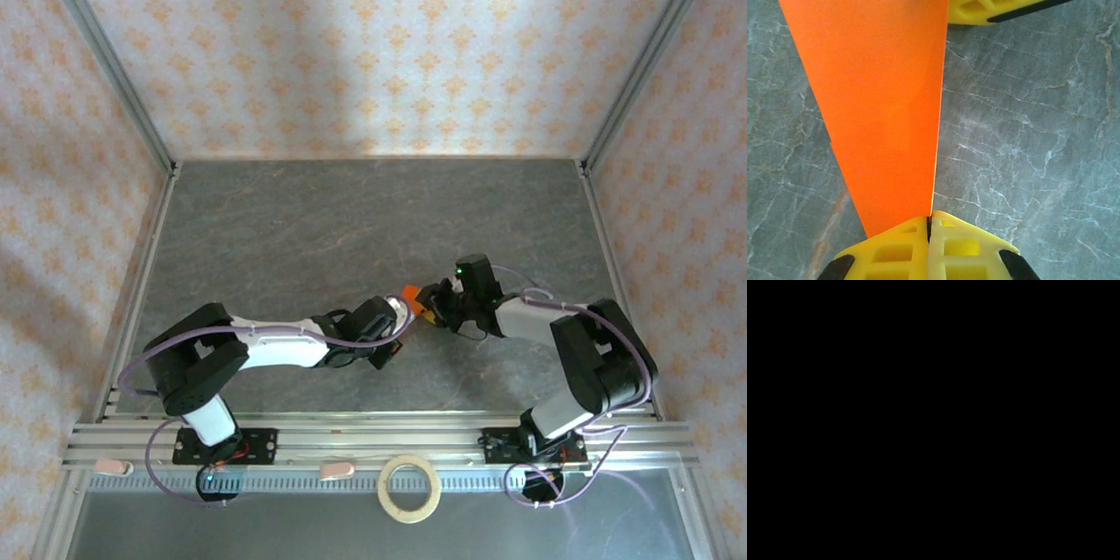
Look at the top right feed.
The TCP must translate sideways to align with the paper plane @ [881, 105], by three centimetres left.
According to the wrist camera, the paper plane @ [881, 105] sits relative to the claw's center line at four centimetres up.
Measured along the approach axis, the fingertips are short of the paper plane @ [881, 105] by four centimetres.
